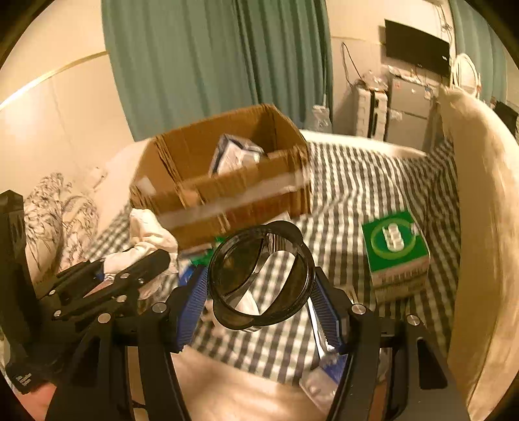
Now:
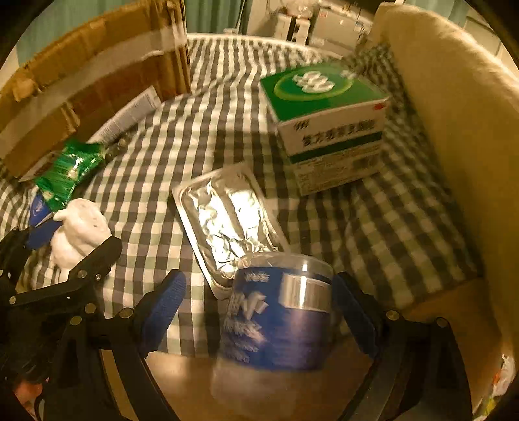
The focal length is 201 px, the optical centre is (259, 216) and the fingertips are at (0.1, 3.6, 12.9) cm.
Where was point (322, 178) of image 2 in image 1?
[390, 294]
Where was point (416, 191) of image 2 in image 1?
[441, 305]
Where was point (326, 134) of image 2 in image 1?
[394, 277]
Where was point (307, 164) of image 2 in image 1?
[383, 289]
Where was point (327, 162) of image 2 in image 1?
[393, 288]
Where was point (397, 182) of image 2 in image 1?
[432, 298]
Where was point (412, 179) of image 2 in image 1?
[442, 296]
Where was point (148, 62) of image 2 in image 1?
[285, 194]
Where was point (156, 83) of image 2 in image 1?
[288, 207]
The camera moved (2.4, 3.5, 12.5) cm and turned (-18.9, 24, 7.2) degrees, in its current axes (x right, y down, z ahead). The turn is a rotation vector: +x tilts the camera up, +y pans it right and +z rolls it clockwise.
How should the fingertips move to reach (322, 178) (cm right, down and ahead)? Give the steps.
Match in image 1: (390, 294)
Lens distortion: too large to triangulate
Depth by eye ≈ 14.8 cm
Right of the camera ≈ 4.9 cm
Down from the camera ≈ -3.0 cm
Offset = (right, down, depth) - fingertips = (4.9, -3.0, 14.8) - (0.1, 3.6, 12.9) = (4.8, -6.6, 1.9) cm
Between the fingers? no
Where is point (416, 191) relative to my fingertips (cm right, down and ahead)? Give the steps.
Match in image 1: (441, 305)
Lens distortion: too large to triangulate
Depth by eye ≈ 11.4 cm
Right of the camera ≈ 11.6 cm
Down from the camera ≈ -1.9 cm
Offset = (right, down, depth) - fingertips = (11.6, -1.9, 11.4) - (0.1, 3.6, 12.9) = (11.5, -5.5, -1.5) cm
Between the fingers? no
